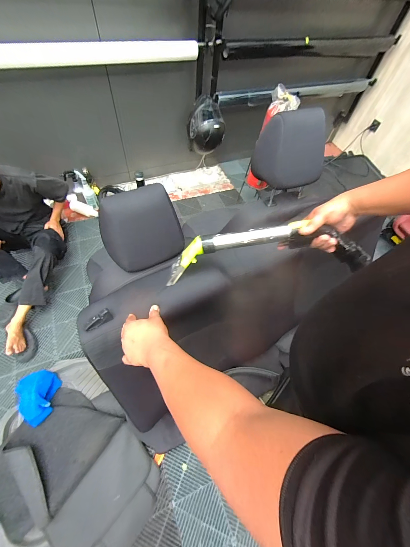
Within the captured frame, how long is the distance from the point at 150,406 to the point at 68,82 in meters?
1.78

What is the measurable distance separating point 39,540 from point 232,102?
2.70 meters

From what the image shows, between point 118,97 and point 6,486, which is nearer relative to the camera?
point 6,486

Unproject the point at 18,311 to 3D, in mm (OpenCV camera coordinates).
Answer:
(-1023, 207, 1235)

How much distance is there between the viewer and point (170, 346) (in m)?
0.41

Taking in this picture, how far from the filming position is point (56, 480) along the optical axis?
904mm

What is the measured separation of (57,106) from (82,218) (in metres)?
0.72

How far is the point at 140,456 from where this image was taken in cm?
100.4

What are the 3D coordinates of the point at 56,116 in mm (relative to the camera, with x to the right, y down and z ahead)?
(-977, -1033, 1484)

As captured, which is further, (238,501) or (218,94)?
(218,94)

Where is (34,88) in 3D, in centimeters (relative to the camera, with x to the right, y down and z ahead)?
(-97.4, -105.6, 128.8)

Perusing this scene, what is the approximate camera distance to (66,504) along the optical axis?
2.868 feet

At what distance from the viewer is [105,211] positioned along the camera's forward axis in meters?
0.56

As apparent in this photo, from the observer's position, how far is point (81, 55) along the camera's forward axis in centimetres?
122.6

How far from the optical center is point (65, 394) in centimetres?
109.4

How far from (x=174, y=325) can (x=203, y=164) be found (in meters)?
2.04

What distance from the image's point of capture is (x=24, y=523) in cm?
84.3

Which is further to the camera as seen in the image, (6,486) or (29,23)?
(29,23)

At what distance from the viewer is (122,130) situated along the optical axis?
5.705ft

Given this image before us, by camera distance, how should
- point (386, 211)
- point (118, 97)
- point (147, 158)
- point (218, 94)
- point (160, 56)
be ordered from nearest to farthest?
point (386, 211) → point (160, 56) → point (118, 97) → point (218, 94) → point (147, 158)

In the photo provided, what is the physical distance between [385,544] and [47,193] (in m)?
1.70

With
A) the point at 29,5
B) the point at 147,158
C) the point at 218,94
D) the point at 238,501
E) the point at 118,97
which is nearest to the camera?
the point at 238,501

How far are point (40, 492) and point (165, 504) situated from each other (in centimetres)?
49.0
